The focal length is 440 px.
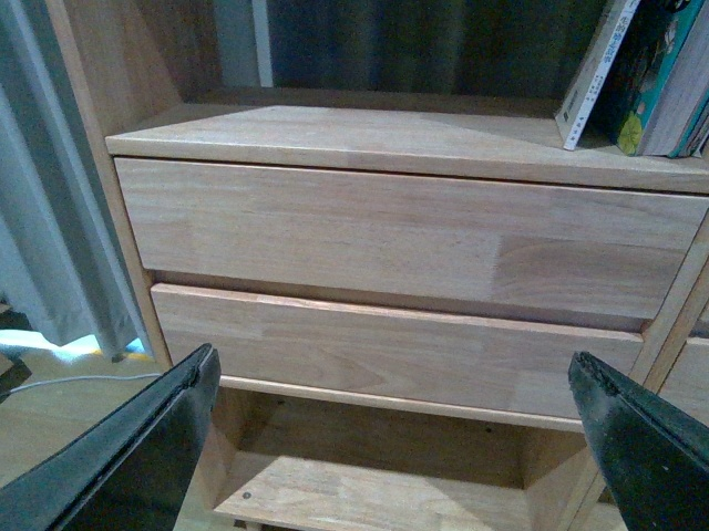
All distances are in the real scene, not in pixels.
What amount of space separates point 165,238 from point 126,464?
0.445m

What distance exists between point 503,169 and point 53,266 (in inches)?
44.50

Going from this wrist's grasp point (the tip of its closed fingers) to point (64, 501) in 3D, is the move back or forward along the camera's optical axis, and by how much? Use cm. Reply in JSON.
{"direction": "back", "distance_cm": 4.4}

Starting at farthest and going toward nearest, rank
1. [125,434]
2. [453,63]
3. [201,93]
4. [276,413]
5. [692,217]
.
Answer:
[276,413] → [453,63] → [201,93] → [692,217] → [125,434]

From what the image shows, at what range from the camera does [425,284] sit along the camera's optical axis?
452 mm

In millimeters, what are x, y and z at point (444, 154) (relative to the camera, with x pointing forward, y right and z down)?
(388, 80, -103)

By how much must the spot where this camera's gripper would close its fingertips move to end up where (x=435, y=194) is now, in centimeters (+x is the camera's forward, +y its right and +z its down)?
(29.8, 6.5, -9.1)

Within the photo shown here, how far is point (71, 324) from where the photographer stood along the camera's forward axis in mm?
1220

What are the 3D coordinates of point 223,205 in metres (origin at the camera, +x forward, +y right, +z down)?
(0.441, -0.130, -0.066)

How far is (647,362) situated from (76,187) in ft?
3.518

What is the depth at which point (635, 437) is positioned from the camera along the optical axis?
3.21 inches

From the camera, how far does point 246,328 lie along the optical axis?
1.711 feet

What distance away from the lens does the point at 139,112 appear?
18.56 inches

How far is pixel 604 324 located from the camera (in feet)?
1.502

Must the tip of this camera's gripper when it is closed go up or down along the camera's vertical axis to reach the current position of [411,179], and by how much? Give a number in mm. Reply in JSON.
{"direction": "up", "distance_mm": 103}

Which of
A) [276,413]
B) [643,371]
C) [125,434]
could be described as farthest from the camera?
[276,413]

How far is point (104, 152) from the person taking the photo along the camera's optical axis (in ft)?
1.412

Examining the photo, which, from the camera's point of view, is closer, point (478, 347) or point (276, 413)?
point (478, 347)

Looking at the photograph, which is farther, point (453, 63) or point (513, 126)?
point (453, 63)

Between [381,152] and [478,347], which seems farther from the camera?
[478,347]

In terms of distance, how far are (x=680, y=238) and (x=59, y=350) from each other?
57.60 inches

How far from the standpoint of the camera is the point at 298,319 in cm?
50.1

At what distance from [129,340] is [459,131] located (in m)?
1.116

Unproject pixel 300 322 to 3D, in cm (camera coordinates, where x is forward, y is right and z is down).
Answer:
(50.4, -6.0, 5.9)

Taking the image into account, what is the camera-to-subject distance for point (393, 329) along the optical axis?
48.7 cm

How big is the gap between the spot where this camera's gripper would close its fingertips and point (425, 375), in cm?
43.3
